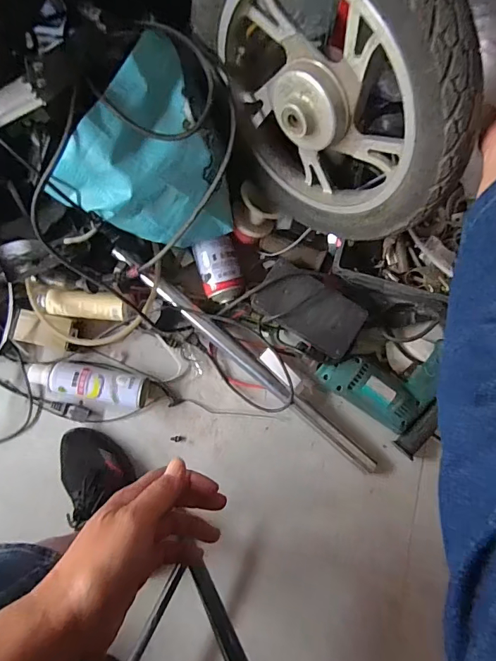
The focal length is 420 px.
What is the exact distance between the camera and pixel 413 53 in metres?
0.34

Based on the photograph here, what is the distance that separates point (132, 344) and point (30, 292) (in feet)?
0.57

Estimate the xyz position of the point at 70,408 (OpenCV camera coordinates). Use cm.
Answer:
(-29.3, 12.8, 69.5)

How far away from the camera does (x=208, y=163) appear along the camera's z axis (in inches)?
21.17

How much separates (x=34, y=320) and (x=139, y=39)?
452mm

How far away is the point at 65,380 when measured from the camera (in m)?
0.66

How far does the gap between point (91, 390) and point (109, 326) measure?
0.11 m

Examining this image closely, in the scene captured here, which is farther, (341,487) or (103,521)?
(341,487)

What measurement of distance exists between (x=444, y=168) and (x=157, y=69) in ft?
1.14

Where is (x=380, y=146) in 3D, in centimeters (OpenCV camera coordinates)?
(14.0, -19.4, 44.7)

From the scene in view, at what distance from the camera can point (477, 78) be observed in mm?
348

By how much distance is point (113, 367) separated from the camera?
71.1cm

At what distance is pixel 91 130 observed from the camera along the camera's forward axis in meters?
0.48

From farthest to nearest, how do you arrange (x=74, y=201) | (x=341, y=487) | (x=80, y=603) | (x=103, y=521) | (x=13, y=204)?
(x=341, y=487) → (x=13, y=204) → (x=74, y=201) → (x=103, y=521) → (x=80, y=603)

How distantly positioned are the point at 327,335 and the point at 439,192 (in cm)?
27.6

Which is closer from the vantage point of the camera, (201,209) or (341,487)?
(201,209)

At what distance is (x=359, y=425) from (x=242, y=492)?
0.23 metres

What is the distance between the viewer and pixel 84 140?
0.48 metres

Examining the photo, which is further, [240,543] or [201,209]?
[240,543]

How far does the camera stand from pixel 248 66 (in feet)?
1.84

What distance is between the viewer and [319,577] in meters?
0.68

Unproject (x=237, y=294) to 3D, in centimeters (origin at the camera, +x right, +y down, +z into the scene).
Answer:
(-1.7, -5.7, 67.2)

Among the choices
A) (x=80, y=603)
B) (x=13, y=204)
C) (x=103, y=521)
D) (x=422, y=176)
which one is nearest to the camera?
(x=80, y=603)
